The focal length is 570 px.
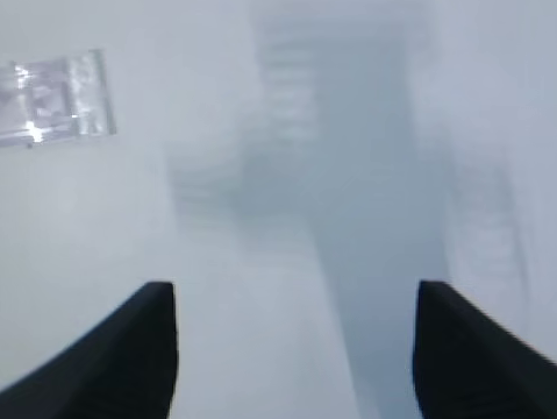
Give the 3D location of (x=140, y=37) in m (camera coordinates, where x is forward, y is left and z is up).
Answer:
(0.257, 0.062, 0.077)

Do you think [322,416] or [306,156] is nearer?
[306,156]

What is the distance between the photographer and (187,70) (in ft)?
0.860

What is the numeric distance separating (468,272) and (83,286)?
0.192m

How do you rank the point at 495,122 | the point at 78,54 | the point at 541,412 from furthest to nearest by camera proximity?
1. the point at 495,122
2. the point at 78,54
3. the point at 541,412

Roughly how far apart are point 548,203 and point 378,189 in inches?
3.62

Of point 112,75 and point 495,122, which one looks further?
point 495,122

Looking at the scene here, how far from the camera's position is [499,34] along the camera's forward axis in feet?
0.909

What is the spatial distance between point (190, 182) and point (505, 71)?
16.5 centimetres

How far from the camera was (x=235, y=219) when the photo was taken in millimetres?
275

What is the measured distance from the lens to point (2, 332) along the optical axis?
26.9 centimetres

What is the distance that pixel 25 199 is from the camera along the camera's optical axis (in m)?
0.261

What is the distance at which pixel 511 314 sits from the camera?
301mm

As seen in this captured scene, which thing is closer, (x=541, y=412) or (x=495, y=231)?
(x=541, y=412)

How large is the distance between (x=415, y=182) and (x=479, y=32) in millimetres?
79

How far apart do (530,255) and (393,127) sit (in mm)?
102

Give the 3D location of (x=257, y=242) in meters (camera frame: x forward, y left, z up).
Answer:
(0.278, 0.010, -0.016)

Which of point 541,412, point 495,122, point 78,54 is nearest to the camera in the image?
point 541,412

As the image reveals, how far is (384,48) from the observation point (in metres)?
0.272

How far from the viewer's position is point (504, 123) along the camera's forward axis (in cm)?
28.5

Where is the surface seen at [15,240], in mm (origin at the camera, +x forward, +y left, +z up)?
(264, 119, -14)

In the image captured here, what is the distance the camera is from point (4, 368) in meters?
0.271

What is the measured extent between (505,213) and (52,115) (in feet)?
0.738
